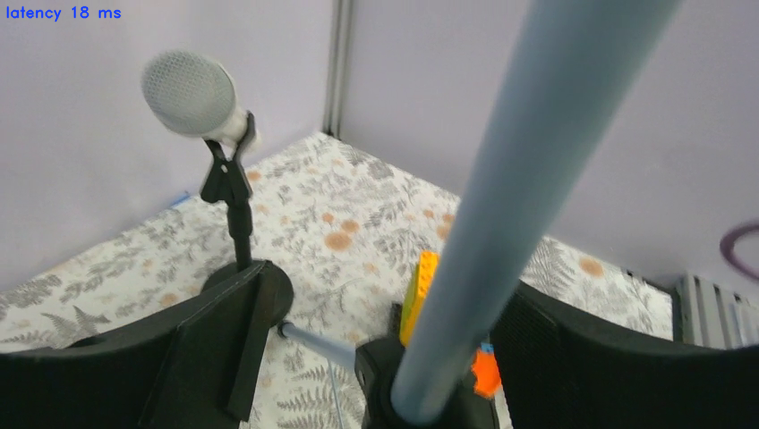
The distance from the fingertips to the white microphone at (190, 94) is 14.7 cm.
